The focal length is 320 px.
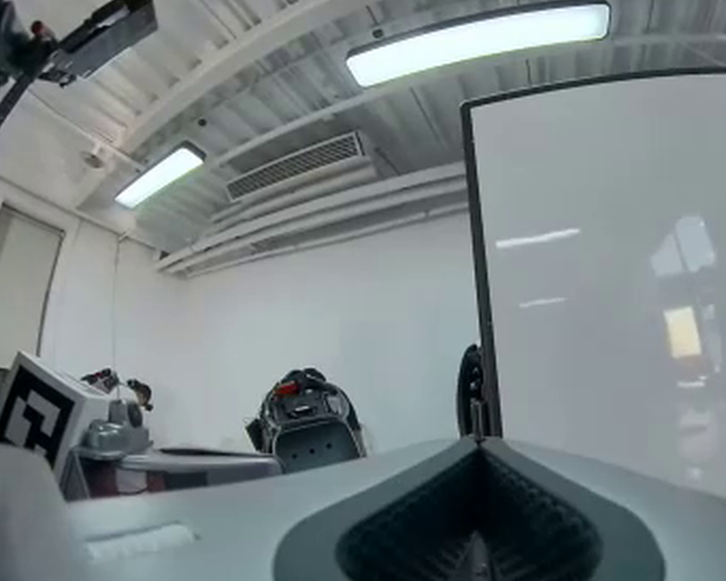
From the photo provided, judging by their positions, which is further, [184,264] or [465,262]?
[184,264]

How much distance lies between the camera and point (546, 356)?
405mm

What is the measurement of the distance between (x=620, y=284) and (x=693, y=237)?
0.493 ft

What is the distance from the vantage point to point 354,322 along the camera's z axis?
9.969ft

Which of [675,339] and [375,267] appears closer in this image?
[675,339]

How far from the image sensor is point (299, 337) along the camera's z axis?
335.8cm

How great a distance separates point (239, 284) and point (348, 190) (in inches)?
81.00

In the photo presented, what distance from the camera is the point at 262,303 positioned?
3.768 m

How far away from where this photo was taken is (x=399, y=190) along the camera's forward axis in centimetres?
258.0

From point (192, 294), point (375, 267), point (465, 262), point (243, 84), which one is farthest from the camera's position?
point (192, 294)

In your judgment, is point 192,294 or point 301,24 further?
point 192,294

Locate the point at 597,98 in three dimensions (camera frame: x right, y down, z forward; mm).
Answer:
(421, -381, 444)

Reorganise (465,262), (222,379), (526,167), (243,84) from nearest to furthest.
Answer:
(526,167), (243,84), (465,262), (222,379)

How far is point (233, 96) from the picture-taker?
84.30 inches

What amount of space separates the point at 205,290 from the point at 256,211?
1.785 meters

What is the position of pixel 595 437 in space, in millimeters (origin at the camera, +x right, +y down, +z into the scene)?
(302, 213, 341)

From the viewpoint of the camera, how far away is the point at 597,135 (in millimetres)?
430

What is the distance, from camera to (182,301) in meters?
4.743

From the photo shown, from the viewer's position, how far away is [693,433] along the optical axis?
26.2cm

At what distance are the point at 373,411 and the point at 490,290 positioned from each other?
245.1 centimetres

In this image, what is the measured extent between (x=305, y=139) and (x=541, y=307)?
254.1cm

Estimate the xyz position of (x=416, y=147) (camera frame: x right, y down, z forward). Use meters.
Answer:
(0.386, -1.174, 2.502)

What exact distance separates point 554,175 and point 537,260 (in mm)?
163
